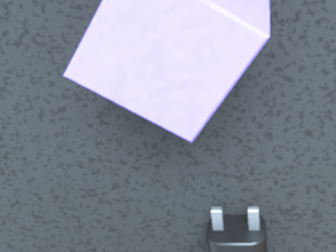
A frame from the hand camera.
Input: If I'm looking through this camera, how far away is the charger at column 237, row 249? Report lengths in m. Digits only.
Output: 0.326
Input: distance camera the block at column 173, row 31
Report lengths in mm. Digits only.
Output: 209
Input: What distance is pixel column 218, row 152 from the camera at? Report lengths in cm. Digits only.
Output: 31.8
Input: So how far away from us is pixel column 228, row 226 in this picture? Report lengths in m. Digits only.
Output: 0.336
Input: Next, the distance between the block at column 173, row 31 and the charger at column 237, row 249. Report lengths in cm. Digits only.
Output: 16.5
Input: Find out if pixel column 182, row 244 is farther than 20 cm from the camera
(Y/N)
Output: Y.
